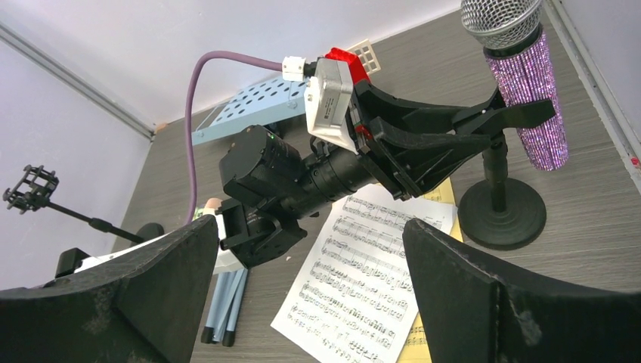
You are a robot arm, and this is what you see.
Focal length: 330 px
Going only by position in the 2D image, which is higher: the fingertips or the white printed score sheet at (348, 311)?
the fingertips
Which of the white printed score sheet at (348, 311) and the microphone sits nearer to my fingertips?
the microphone
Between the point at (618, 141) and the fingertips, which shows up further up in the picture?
the point at (618, 141)
